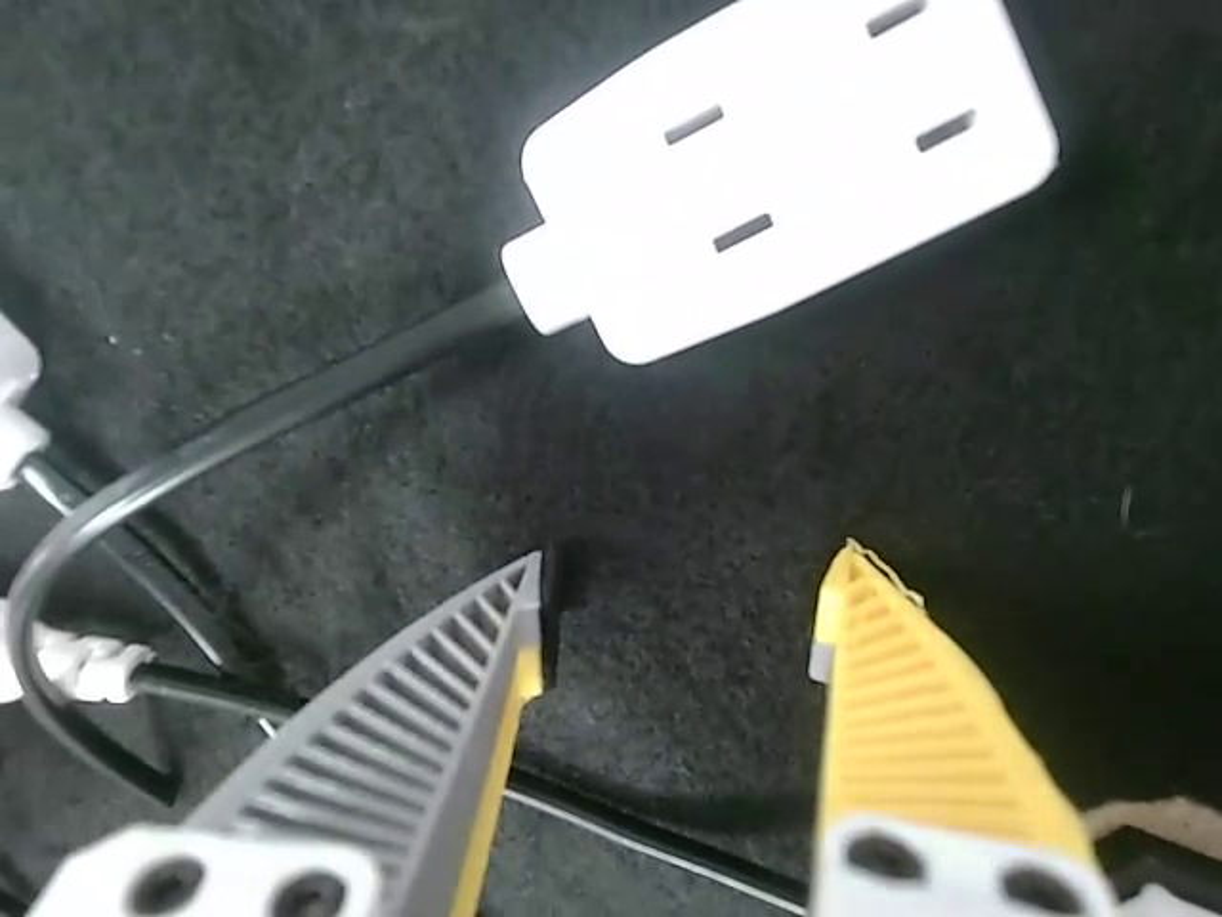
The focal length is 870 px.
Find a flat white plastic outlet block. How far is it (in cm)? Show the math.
Location: (783, 153)
Opposite edges: (506, 274), (1014, 35)
Apparent size = sqrt((1014 - 506)**2 + (274 - 35)**2) = 561 px
Physical size ~ 5.7 cm
Depth = focal length * physical size / apparent size = 870 * 5.7 / 561 = 8.8 cm
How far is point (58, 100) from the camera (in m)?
0.122
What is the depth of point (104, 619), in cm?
14.5
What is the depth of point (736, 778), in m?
0.132
